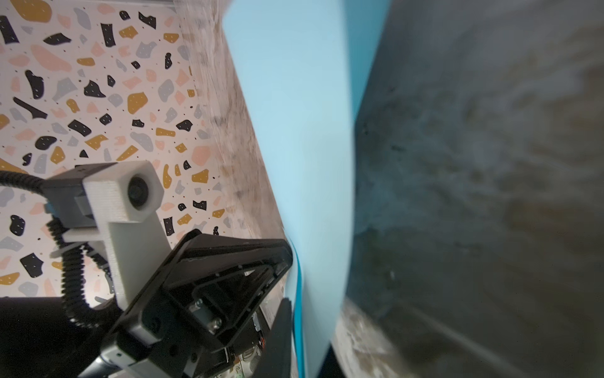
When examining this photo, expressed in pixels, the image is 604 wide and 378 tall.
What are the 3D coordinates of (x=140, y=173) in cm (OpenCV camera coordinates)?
(-10.1, -0.8, 13.5)

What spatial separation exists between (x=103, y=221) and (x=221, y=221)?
60.8 centimetres

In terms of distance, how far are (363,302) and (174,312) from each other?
11.9 cm

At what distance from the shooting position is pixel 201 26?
27.1cm

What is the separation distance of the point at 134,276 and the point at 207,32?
25.1cm

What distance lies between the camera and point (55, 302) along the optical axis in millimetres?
149

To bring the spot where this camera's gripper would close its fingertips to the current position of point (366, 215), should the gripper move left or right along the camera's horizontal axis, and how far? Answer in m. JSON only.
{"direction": "right", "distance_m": 0.024}

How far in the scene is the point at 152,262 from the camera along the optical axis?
15.6cm

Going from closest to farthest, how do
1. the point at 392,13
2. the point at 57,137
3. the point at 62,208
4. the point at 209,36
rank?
the point at 392,13, the point at 62,208, the point at 209,36, the point at 57,137

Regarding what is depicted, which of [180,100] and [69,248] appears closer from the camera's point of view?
[69,248]

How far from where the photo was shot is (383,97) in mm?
54

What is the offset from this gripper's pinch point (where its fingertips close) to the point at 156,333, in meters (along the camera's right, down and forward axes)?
(-0.080, 0.027, 0.026)

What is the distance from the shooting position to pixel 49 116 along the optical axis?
20.63 inches

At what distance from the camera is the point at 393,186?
0.060 meters

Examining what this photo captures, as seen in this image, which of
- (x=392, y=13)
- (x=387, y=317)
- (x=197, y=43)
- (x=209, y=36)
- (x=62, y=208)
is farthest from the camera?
(x=197, y=43)

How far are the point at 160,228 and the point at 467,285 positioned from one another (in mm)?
187

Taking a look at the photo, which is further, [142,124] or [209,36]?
[142,124]

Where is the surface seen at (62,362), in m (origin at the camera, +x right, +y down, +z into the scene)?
(-0.153, 0.106, 0.137)

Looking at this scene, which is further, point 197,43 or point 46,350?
point 197,43

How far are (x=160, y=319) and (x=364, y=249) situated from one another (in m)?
0.127

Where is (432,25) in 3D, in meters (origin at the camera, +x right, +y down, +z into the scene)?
(0.026, -0.030, 0.042)

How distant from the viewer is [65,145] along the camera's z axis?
54.2cm

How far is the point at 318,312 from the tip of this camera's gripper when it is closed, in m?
0.014

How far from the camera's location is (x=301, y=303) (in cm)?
10.3

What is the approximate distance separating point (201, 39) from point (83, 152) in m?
0.515

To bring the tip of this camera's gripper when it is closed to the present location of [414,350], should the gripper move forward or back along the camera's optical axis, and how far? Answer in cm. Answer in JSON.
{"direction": "back", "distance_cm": 2.6}

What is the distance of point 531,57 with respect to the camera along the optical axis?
32 millimetres
